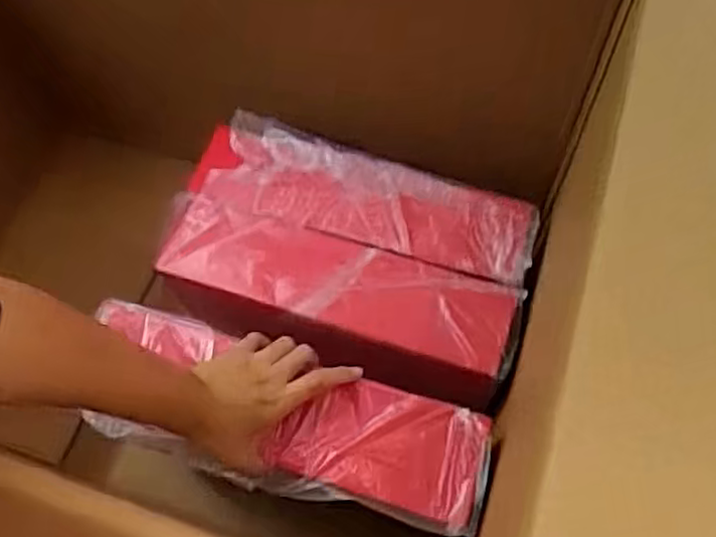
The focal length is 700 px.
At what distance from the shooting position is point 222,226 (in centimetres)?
72.7

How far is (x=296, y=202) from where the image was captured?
72.3 centimetres

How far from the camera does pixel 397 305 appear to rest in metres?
0.689

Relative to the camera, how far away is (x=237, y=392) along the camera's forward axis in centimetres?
55.7

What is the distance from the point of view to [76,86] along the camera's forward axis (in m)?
1.004

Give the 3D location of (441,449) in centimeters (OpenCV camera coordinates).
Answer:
(7.0, 15.1, 58.2)

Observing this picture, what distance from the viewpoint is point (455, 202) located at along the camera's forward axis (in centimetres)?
71.5

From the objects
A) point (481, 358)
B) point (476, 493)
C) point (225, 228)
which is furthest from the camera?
point (225, 228)

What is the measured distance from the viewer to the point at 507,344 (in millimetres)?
672

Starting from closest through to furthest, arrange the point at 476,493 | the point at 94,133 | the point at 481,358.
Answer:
1. the point at 476,493
2. the point at 481,358
3. the point at 94,133

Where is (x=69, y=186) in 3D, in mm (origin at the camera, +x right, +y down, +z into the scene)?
(-447, -127, 1086)

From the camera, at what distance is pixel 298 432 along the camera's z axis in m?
0.583

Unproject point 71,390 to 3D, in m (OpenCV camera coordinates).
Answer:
(-0.176, 0.075, 0.431)

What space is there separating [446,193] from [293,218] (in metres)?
0.161

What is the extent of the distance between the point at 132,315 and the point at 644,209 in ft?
1.546

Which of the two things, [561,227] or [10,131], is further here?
[10,131]

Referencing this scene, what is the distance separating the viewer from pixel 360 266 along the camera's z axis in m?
0.710

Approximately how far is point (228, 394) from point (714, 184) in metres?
0.452

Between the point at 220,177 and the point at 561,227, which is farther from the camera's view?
the point at 220,177

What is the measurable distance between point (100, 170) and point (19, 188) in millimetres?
153

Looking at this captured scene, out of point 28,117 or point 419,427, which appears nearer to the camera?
point 419,427

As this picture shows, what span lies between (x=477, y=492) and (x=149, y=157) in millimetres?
688

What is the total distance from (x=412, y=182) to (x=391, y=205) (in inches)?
1.29
